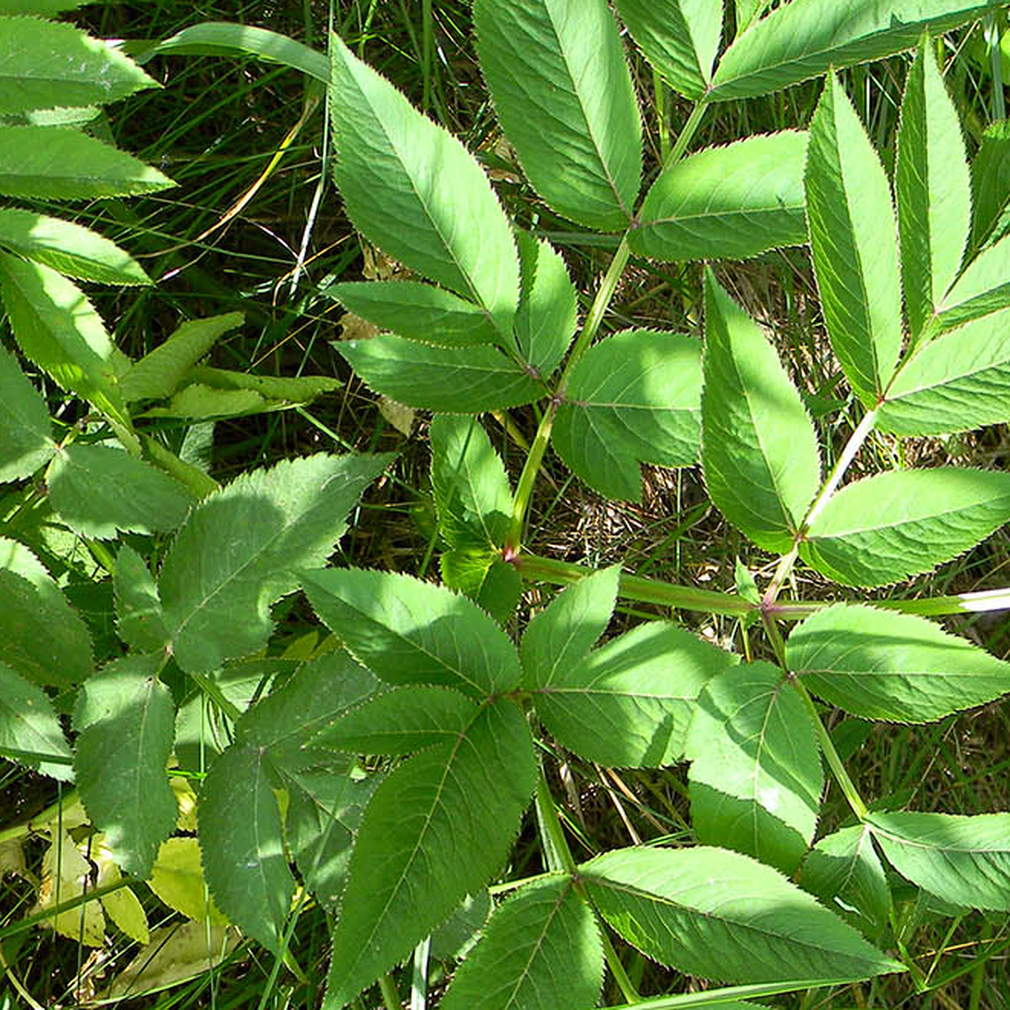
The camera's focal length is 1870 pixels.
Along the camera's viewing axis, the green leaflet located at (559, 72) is 40 cm out.
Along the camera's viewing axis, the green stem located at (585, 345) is 41 cm out.
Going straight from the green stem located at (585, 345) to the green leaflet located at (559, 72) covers 6 cm.
